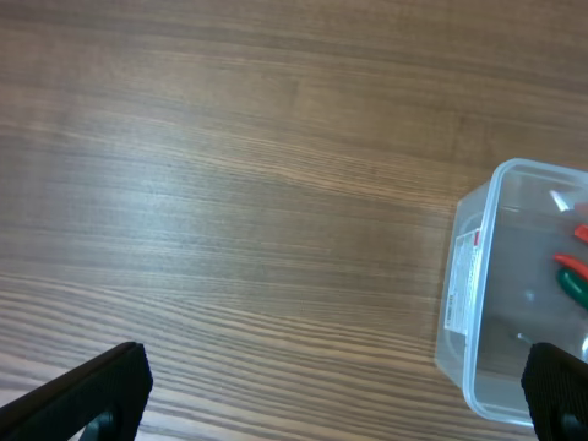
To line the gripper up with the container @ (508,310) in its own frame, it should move 6.2 inches right and 6.6 inches down.
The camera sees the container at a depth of 14.7 inches.
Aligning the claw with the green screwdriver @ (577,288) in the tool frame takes 8.7 inches right and 5.7 inches down.
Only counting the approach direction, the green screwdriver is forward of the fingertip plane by 9.2 inches.
